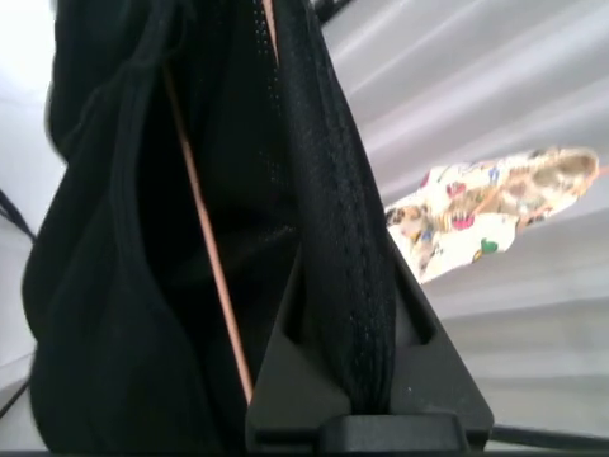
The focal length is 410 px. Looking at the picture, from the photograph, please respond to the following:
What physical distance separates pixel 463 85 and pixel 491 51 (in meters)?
0.110

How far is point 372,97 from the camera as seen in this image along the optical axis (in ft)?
4.774

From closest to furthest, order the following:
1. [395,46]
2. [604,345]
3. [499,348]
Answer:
1. [604,345]
2. [499,348]
3. [395,46]

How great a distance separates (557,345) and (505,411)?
0.816 ft

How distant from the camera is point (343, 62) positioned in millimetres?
1553

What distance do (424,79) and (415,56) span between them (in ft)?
0.278

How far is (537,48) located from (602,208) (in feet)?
1.402

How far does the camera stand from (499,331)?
1.125 metres

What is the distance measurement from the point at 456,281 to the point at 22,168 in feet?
3.981

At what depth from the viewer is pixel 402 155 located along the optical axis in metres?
1.365

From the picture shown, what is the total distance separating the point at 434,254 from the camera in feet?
1.650

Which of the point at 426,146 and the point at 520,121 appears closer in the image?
the point at 520,121

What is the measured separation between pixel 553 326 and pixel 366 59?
104.5cm

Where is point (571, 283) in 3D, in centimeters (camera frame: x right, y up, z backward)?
(64.0, -13.2, -98.0)

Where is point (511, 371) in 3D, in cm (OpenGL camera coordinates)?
(55.8, -38.4, -110.2)

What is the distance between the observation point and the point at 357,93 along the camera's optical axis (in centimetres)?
149.9

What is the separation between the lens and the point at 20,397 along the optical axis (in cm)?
71.1

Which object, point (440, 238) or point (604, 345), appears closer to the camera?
point (440, 238)

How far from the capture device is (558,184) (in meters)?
0.491

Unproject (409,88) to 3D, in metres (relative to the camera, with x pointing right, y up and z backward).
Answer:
(0.338, 0.454, -1.333)

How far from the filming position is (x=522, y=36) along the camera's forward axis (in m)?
1.051

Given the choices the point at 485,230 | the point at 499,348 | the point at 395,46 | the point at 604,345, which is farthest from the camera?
the point at 395,46
